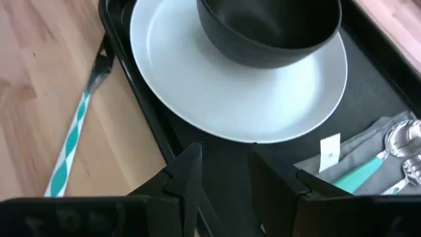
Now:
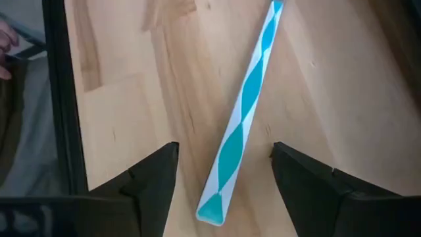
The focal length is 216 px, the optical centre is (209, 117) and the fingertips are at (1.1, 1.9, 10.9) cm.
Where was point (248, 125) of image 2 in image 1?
[70, 160]
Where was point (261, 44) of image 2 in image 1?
[77, 117]
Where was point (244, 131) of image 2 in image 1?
[67, 164]
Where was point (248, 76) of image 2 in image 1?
[69, 133]
